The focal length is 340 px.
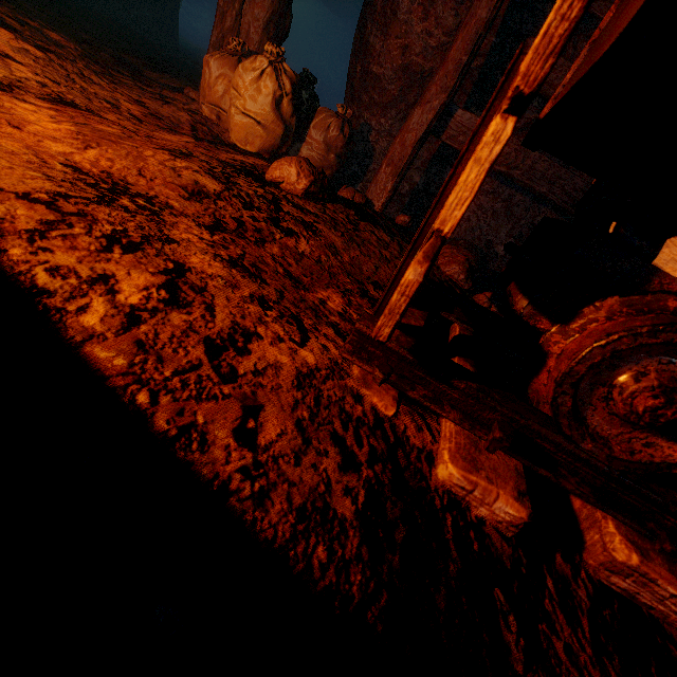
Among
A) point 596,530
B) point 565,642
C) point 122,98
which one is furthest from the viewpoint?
point 122,98

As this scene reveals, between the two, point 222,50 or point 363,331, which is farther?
point 222,50

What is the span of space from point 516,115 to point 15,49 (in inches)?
113

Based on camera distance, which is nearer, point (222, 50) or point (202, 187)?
point (202, 187)

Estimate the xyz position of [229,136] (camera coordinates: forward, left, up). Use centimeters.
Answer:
(288, 93, 172)

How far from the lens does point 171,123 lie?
2.42 meters

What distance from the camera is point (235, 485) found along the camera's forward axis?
465 millimetres

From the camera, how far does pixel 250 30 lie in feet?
9.48

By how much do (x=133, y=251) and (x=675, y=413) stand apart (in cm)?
118

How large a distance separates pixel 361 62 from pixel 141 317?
3.85 meters

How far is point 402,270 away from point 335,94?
2851 centimetres

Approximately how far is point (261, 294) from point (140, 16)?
8.58m

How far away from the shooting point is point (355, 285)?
1.55m

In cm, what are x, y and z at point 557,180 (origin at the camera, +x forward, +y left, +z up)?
(259, -168, 121)

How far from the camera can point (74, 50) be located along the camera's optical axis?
263 cm

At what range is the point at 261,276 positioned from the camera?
1086 millimetres

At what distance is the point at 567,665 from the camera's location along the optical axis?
58 centimetres

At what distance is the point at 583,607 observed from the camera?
69 cm

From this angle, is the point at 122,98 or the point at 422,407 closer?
the point at 422,407

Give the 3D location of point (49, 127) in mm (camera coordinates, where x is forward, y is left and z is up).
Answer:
(1372, 1173, 855)

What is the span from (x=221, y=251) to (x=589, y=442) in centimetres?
111

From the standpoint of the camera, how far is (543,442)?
0.82 meters

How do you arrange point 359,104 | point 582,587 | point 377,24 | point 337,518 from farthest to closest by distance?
point 359,104, point 377,24, point 582,587, point 337,518
